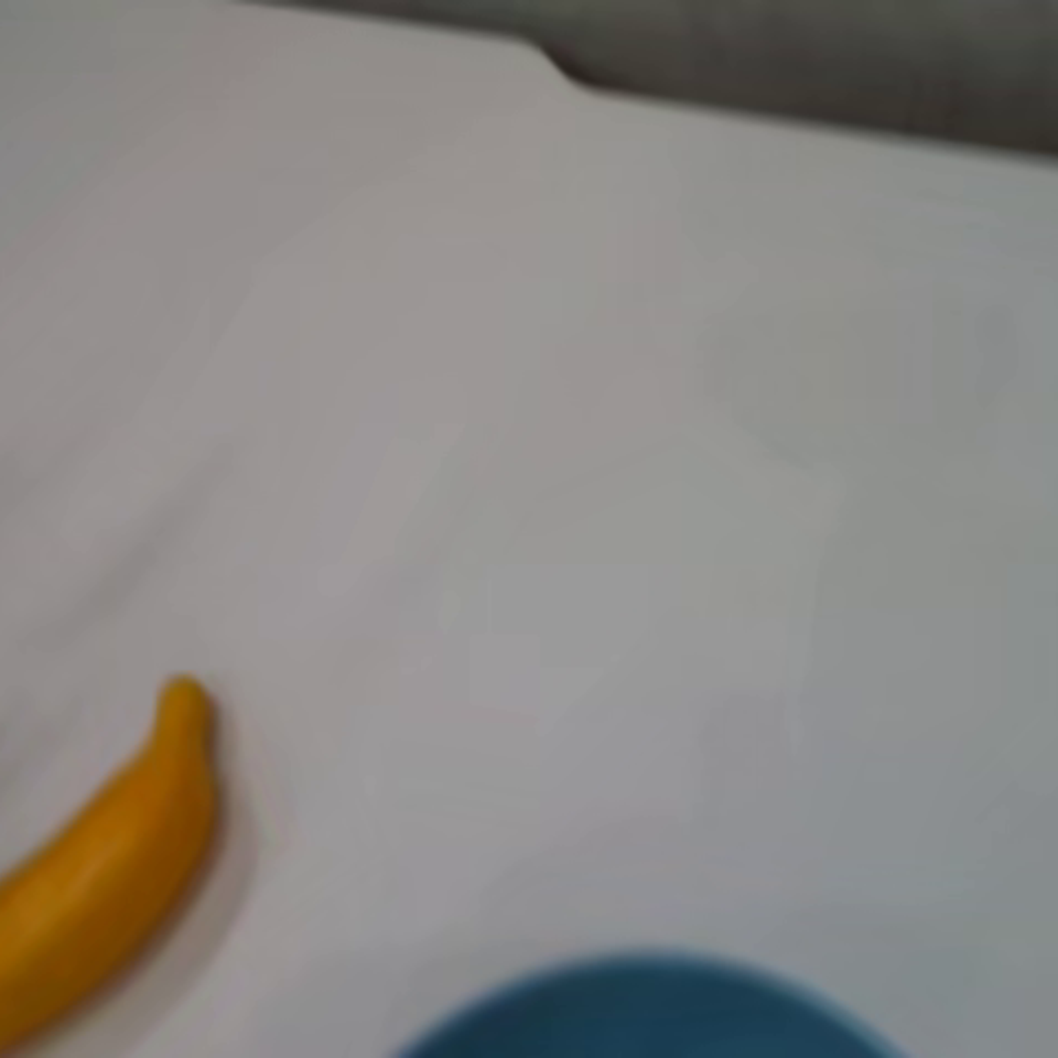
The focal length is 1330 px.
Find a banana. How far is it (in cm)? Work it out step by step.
Position in the image: (67, 920)
Edge pixels: (54, 839), (155, 931)
Size in pixels = √((155 - 54)² + (931 - 839)²) = 137 px
Actual size ≈ 3.6 cm
Depth = focal length · actual size / size in pixels = 1330 · 3.6 / 137 = 34.9 cm
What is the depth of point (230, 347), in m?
0.505
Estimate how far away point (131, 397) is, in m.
0.502
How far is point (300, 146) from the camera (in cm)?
56.8
